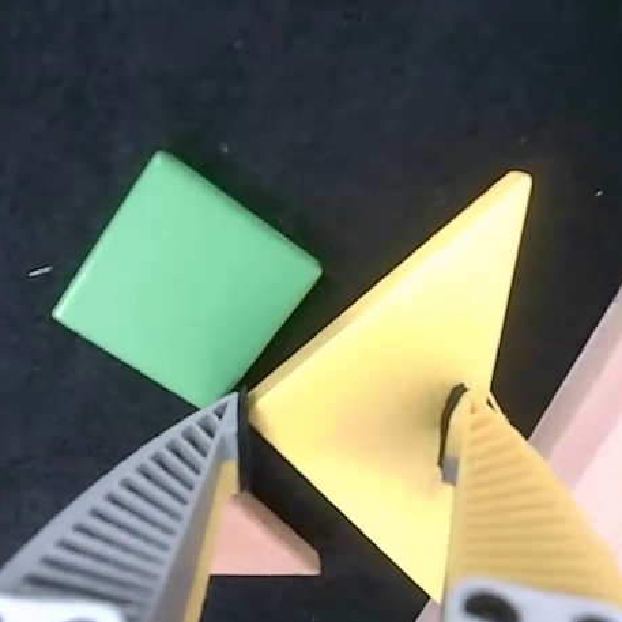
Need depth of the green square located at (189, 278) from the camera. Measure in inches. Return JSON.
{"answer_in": 4}

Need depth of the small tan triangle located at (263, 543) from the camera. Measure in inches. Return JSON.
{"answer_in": 5}

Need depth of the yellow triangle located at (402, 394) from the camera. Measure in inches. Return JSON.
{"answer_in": 5}

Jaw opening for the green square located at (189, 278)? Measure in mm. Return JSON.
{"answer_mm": 35}

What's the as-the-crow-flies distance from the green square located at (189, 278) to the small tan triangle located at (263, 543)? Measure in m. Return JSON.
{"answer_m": 0.06}

